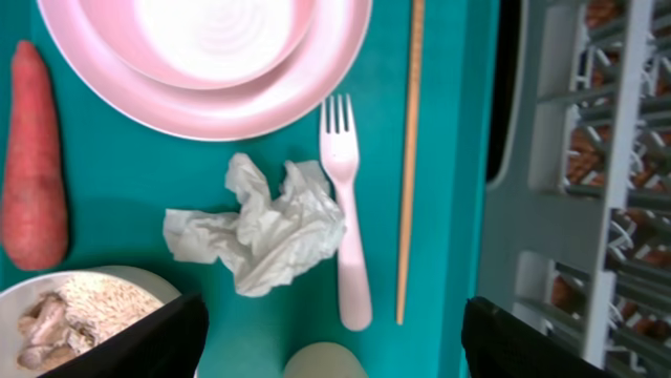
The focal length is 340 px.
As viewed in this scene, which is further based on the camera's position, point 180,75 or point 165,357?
point 180,75

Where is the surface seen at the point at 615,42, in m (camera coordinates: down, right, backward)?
(-0.069, 0.131, -0.157)

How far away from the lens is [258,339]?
0.24m

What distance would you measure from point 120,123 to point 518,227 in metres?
0.25

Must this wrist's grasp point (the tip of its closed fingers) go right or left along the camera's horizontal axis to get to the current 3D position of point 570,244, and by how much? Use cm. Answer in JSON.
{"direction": "right", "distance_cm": 11.6}

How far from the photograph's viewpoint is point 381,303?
24.4 cm

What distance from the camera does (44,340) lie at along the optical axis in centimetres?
19.9

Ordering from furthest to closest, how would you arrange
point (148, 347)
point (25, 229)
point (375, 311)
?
point (375, 311) → point (25, 229) → point (148, 347)

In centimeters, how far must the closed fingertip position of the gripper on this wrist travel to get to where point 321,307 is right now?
15.1

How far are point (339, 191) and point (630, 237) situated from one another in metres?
0.22

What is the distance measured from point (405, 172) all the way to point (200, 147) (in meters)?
0.14

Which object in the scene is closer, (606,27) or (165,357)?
(165,357)

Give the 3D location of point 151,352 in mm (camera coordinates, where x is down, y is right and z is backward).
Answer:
(33, -38, -68)

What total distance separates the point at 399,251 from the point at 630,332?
18.9cm

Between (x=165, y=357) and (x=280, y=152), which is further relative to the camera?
(x=280, y=152)

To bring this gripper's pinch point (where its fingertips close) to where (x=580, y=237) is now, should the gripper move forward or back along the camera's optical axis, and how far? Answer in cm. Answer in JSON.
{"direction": "forward", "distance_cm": 6.6}

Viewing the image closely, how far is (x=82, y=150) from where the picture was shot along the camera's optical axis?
0.21 meters

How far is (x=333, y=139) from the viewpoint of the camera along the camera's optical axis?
222 millimetres

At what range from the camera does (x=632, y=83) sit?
0.471 feet

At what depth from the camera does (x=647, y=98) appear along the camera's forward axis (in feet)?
0.79

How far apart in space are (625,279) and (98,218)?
37.7 centimetres

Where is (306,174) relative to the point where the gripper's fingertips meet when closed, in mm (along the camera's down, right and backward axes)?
(-44, -18, -126)

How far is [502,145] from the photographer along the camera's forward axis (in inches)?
8.57

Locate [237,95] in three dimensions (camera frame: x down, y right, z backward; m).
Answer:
(-0.059, -0.062, -0.211)

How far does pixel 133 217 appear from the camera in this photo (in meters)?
0.22

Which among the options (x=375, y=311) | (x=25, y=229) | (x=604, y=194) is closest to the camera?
(x=604, y=194)

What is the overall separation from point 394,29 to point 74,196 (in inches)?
9.13
